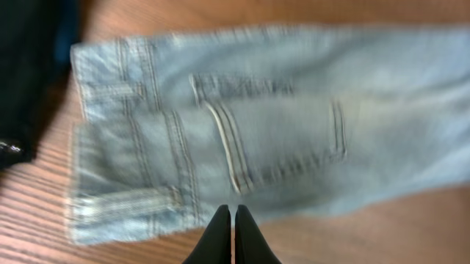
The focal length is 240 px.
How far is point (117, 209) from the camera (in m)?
0.203
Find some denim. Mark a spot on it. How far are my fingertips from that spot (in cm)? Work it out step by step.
Where the fingertips would meet: at (233, 216), depth ≈ 9.5 cm
Denim: at (299, 119), depth ≈ 25.1 cm
Forward = object depth − fingertip depth = 25.1 − 9.5 = 15.6 cm
Right of the fingertips ≈ 6.8 cm
Down from the fingertips ≈ -4.7 cm
Distance = √(forward² + right² + down²) = √(15.6² + 6.8² + (-4.7)²) = 17.7 cm
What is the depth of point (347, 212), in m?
0.283
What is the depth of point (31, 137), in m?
0.198
